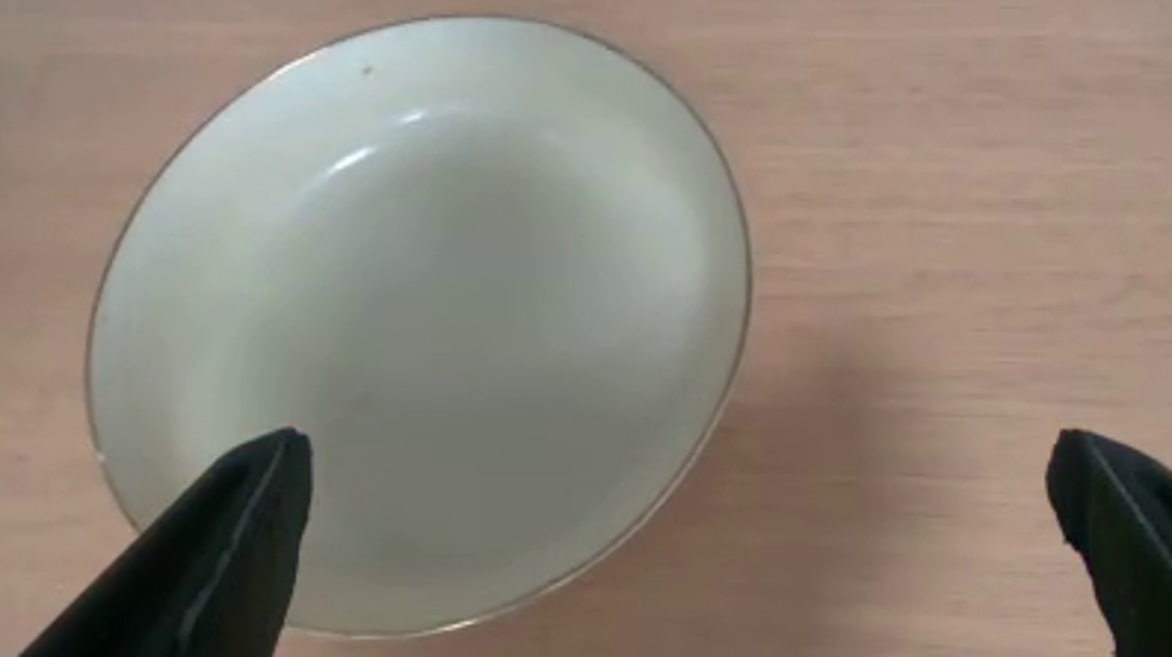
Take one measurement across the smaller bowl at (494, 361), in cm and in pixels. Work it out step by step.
Real size ≈ 12.6 cm
Opposite edges: (176, 158), (677, 479)
Size in pixels = sqrt((677 - 176)^2 + (479 - 158)^2) = 595 px
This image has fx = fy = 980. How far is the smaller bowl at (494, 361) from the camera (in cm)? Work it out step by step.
Distance = focal length * real size / size in pixels = 980 * 12.6 / 595 = 20.8 cm
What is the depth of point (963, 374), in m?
0.199
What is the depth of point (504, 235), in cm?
22.5
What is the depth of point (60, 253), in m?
0.239
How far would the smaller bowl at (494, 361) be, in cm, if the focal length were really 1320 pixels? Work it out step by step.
Distance = focal length * real size / size in pixels = 1320 * 12.6 / 595 = 28.0 cm
